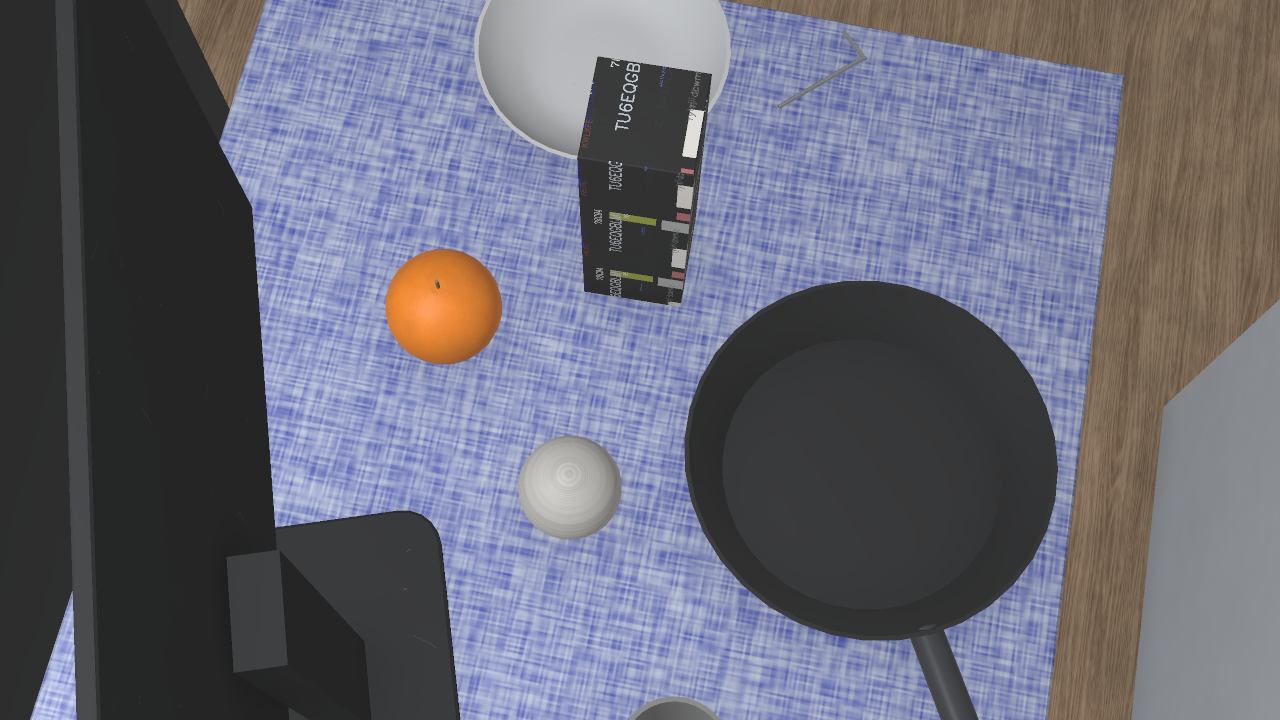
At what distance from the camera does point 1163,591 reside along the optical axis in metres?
1.659

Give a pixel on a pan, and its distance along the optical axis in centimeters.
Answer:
(873,467), 106.0 centimeters

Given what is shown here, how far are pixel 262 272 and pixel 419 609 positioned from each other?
26.6 centimetres

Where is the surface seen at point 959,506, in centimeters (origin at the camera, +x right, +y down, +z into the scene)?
(21.1, 9.7, 105.2)

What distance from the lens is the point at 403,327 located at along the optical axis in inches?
40.67

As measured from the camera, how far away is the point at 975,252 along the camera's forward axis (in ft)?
3.665

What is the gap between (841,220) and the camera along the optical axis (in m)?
1.124

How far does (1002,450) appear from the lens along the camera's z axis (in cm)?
106.1

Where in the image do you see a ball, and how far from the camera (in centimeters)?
[569,487], 98.9 centimeters

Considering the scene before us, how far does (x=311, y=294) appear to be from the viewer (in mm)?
1100

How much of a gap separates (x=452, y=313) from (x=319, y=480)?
14.7 centimetres

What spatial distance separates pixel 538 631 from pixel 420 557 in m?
0.090

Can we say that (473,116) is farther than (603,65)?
Yes

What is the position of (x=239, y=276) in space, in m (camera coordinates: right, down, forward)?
(-0.225, -0.047, 0.894)

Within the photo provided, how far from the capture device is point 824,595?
1.032 metres

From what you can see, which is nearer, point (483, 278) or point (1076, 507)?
point (483, 278)

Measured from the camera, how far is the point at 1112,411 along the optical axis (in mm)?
1795

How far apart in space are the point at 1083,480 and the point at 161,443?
51.40 inches

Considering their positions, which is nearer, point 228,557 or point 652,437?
point 228,557
